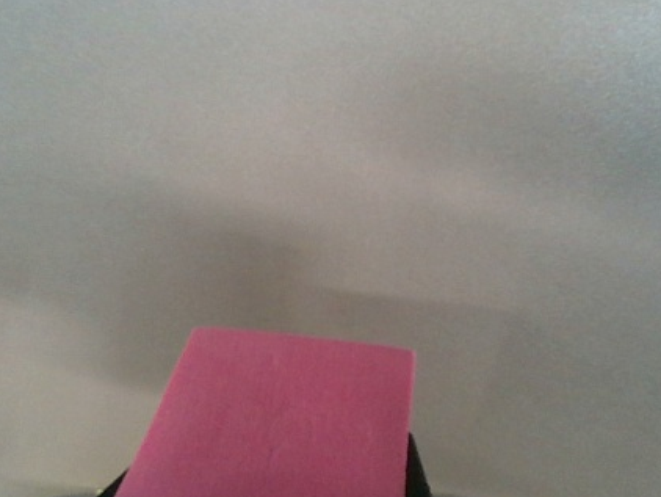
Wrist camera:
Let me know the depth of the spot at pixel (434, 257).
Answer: 212 mm.
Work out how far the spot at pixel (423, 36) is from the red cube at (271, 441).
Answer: 127 mm.
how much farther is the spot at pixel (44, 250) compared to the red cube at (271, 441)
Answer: 101 mm.
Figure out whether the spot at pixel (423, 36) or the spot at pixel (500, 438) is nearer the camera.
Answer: The spot at pixel (423, 36).
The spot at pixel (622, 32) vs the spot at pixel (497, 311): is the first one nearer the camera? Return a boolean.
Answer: True
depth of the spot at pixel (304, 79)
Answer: 194 mm.
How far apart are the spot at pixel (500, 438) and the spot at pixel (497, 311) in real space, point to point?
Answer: 56 mm.
